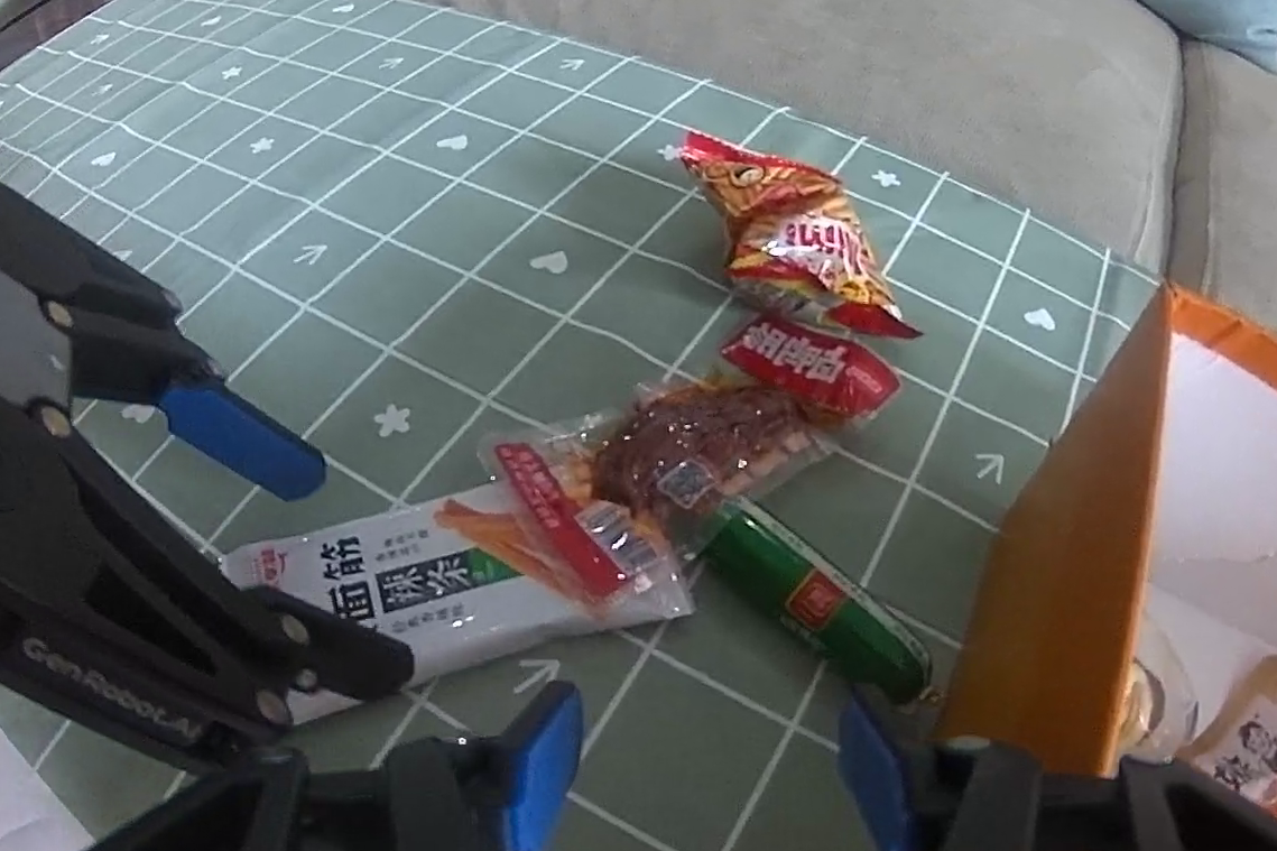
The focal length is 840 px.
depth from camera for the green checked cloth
approx. 13.0 inches
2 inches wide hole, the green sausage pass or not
yes
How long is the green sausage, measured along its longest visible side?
approx. 3.0 inches
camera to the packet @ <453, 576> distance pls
approx. 9.3 inches
